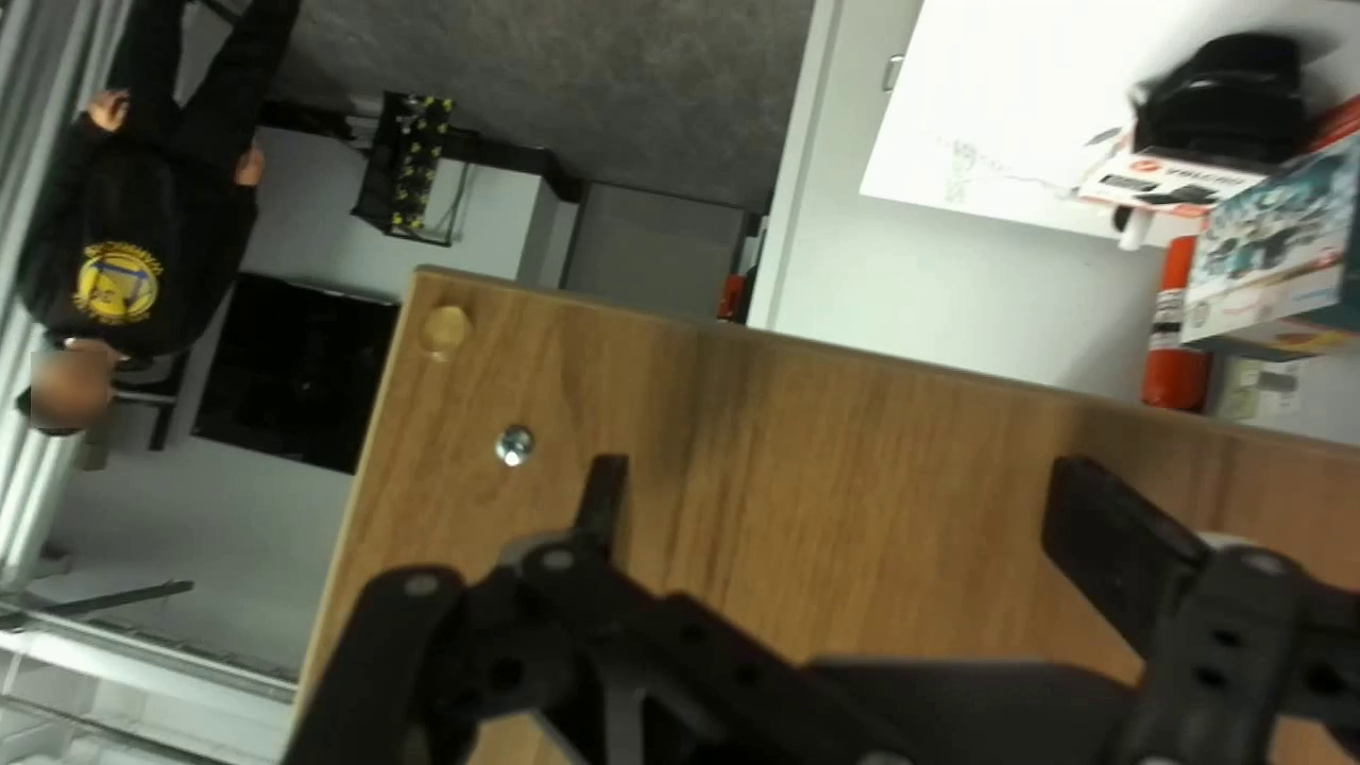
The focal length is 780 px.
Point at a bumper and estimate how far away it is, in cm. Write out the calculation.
Pixel: (445, 329)
Opposite edges: (428, 353), (460, 307)
Size in the image = sqrt((460 - 428)^2 + (353 - 307)^2) = 56 px
Actual size ≈ 1.3 cm
Depth = focal length * actual size / size in the image = 780 * 1.3 / 56 = 18.1 cm
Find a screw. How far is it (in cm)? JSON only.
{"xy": [515, 445], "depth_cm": 18.3}
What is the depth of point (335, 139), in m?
4.178
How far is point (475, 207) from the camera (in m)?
4.131
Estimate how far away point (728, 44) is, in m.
2.713
